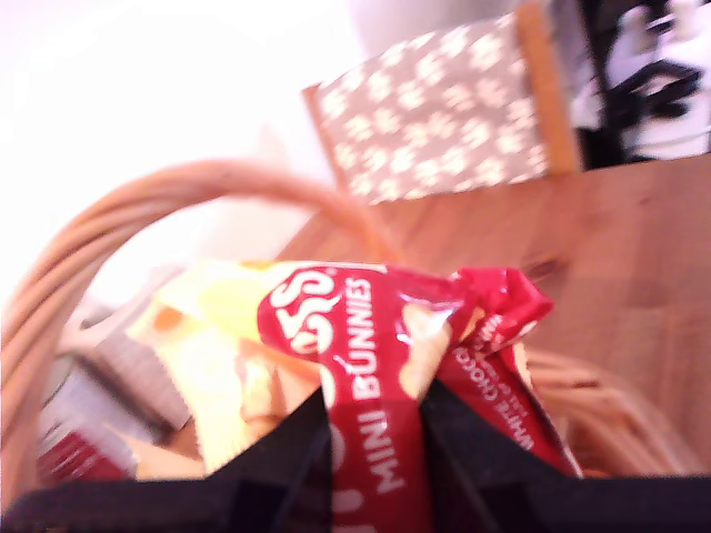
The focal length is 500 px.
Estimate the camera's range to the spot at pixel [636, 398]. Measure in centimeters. 31 centimeters
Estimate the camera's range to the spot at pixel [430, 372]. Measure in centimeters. 10 centimeters
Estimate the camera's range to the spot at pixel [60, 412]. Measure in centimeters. 43 centimeters
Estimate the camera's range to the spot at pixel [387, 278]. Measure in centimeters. 11 centimeters
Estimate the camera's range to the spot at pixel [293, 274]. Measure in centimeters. 11 centimeters
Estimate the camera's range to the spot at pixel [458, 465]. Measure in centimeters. 8 centimeters
